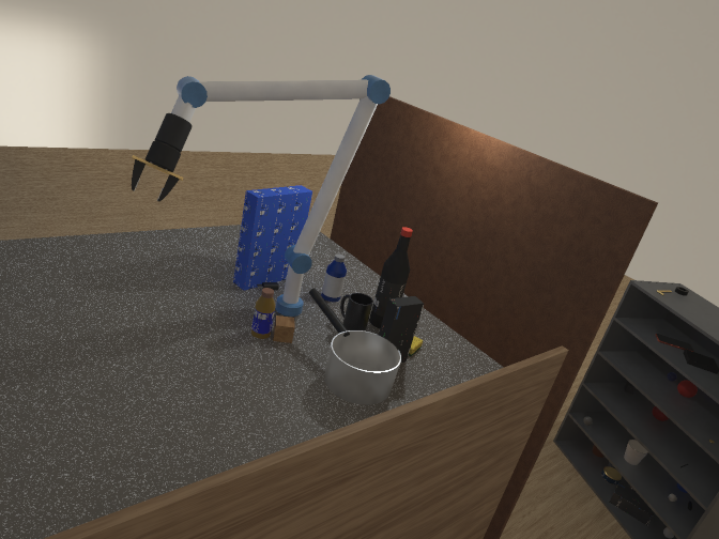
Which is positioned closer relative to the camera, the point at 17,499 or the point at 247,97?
the point at 17,499

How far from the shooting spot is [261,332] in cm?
141.2

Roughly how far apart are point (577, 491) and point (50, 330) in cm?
230.3

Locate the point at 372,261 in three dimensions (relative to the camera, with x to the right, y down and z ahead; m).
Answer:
(0.052, -0.032, 2.180)

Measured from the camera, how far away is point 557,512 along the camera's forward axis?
2.392m

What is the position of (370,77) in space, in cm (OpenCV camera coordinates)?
(2.7, -47.1, 135.4)

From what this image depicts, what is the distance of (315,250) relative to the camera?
6.520 feet

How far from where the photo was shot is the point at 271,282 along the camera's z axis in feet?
5.443

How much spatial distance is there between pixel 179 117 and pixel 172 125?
0.024m

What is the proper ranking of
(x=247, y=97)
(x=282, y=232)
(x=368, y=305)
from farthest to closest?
1. (x=282, y=232)
2. (x=368, y=305)
3. (x=247, y=97)

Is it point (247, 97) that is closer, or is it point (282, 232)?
point (247, 97)

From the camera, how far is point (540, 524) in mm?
2312

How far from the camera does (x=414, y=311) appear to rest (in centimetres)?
139.1

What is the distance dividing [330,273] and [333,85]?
55.5 cm

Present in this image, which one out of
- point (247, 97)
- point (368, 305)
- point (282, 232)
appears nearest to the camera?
point (247, 97)

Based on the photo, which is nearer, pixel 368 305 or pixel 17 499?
pixel 17 499

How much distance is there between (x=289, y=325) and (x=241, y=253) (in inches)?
12.09

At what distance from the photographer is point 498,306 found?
174.0 cm

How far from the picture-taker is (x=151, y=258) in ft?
5.491

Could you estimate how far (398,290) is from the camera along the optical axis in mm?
1546

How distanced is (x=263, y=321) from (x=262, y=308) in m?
0.037

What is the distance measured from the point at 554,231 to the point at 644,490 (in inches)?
57.65

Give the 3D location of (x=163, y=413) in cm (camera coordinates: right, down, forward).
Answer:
(-39.5, 28.9, 111.3)
